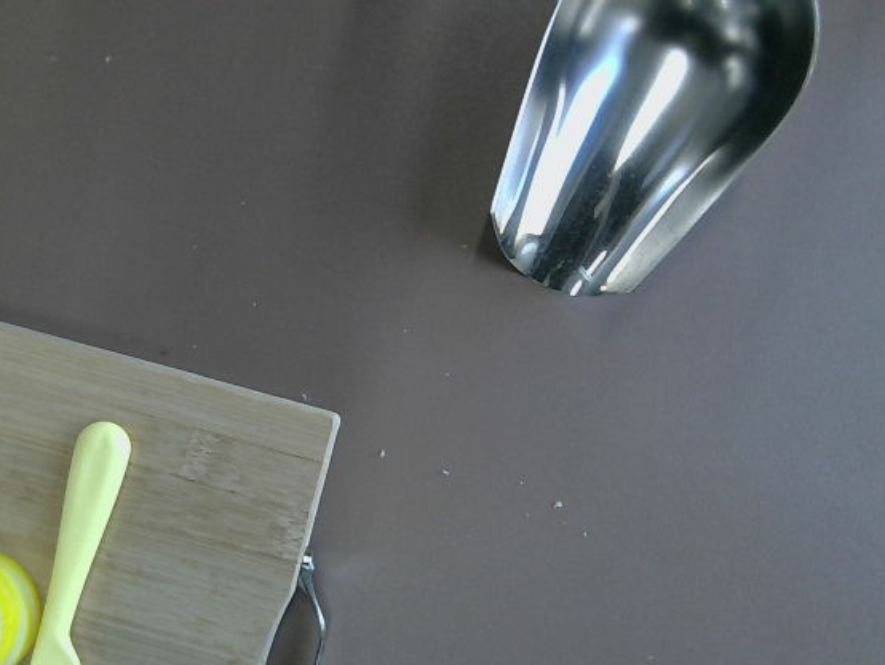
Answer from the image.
### Asked to hand over the left-hand one of the two as seen in the picture, which would you give, the handle near (95, 472) or the metal scoop near (652, 96)?
the handle

### Would a coin placed midway between the metal scoop near (652, 96) and the handle near (95, 472) be on the left of the handle near (95, 472) in the photo?
no

